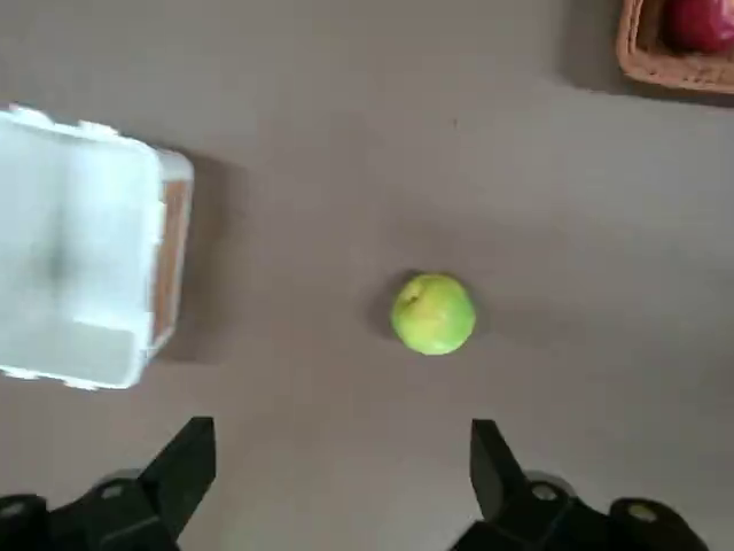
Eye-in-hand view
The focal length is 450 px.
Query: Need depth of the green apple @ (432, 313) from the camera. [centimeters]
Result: 42.9
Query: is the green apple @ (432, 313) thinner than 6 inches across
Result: yes
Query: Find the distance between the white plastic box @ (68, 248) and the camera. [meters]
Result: 0.455
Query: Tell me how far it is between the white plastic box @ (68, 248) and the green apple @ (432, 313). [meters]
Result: 0.378
